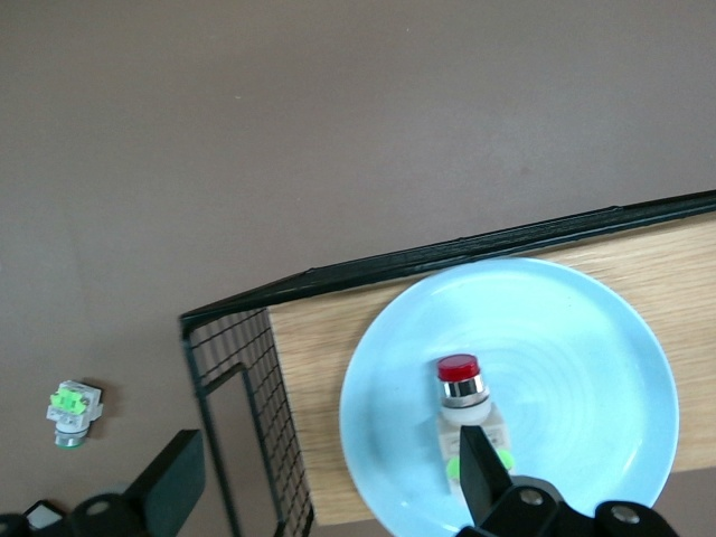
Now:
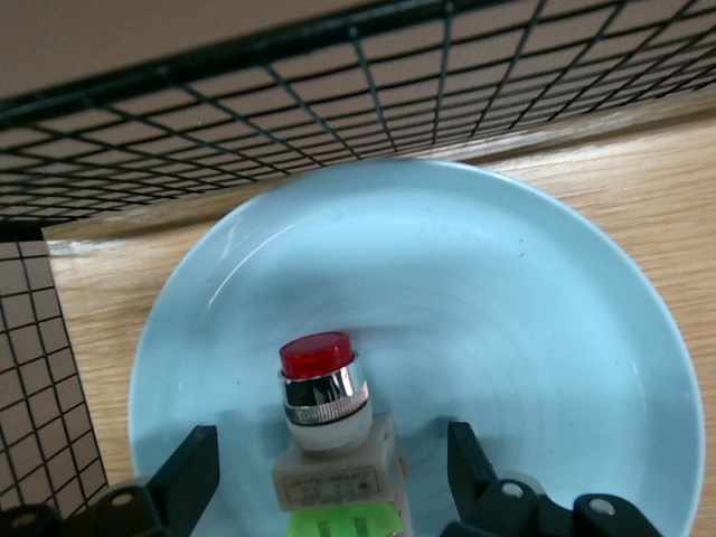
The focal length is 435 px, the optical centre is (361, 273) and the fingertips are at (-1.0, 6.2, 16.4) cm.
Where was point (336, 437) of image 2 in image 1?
[473, 415]
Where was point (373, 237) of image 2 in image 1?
[482, 297]
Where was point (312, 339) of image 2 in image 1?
[454, 359]
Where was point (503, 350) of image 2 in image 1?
[561, 362]
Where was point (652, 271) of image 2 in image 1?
[643, 312]
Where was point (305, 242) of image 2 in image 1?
[442, 301]
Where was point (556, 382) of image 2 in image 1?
[592, 381]
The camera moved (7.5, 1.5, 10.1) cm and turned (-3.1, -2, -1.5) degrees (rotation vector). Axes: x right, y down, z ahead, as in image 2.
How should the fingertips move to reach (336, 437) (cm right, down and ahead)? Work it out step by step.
Match in image 1: (473, 415)
Lens distortion: small
Without the rotation = (473, 415) rotated by (3.1, 2, 1.5) degrees = (484, 394)
Disparity in x = 484 - 336 = 148 px
Pixels from centre = 484 - 361 = 123 px
Depth = (focal length · move right - pixels from centre · move ahead) / disparity = (435 · 7.5 - 123 · 10.1) / 148 = (3262.5 - 1242.3) / 148 = 2020.2 / 148 = 13.7 cm
Right of the camera = (x - centre x) · depth / focal length = (336 - 361) · 13.7 / 435 = -0.8 cm
Down from the camera = (y - centre y) · depth / focal length = (437 - 273) · 13.7 / 435 = 5.2 cm
Offset = (right, down, depth) - fingertips = (-0.8, 5.2, 13.7) - (-1.0, 6.2, 16.4) = (0.2, -1.0, -2.7) cm
Between the fingers? maybe
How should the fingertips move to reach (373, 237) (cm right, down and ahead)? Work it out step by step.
Match in image 1: (482, 297)
Lens distortion: small
Without the rotation = (482, 297) rotated by (3.1, 2, 1.5) degrees = (498, 277)
Disparity in x = 498 - 373 = 125 px
Pixels from centre = 498 - 361 = 137 px
Depth = (focal length · move right - pixels from centre · move ahead) / disparity = (435 · 7.5 - 137 · 10.1) / 125 = (3262.5 - 1383.7) / 125 = 1878.8 / 125 = 15.0 cm
Right of the camera = (x - centre x) · depth / focal length = (373 - 361) · 15.0 / 435 = 0.4 cm
Down from the camera = (y - centre y) · depth / focal length = (237 - 273) · 15.0 / 435 = -1.2 cm
Offset = (right, down, depth) - fingertips = (0.4, -1.2, 15.0) - (-1.0, 6.2, 16.4) = (1.4, -7.4, -1.4) cm
Between the fingers? no
